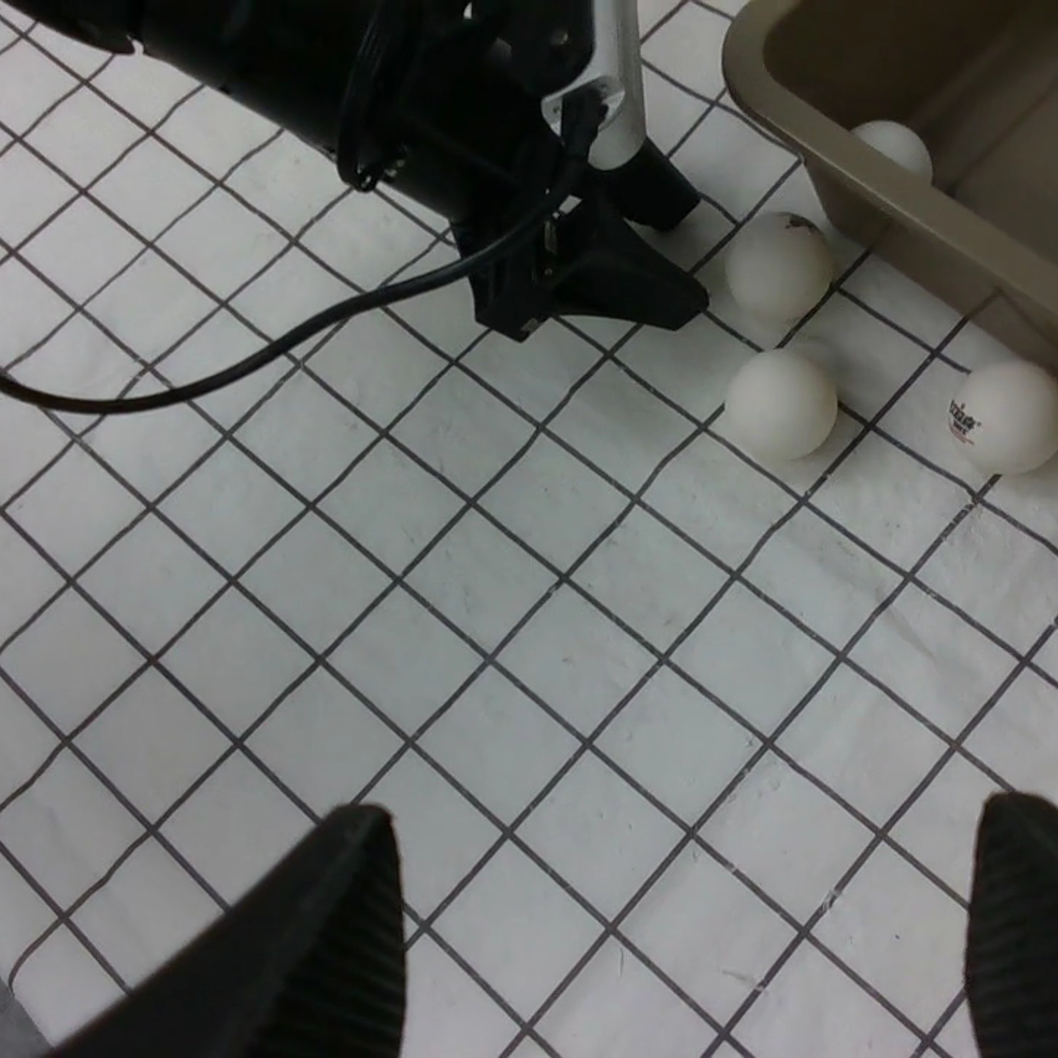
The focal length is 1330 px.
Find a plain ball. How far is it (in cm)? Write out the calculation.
Location: (781, 391)
Edges: (733, 439), (825, 375)
Size in pixels = √((825 − 733)² + (439 − 375)²) = 112 px
True size ≈ 3.4 cm
Distance = focal length × true size / size in pixels = 1330 × 3.4 / 112 = 40.4 cm
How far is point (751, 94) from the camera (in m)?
0.39
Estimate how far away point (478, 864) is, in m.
0.38
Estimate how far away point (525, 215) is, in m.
0.37
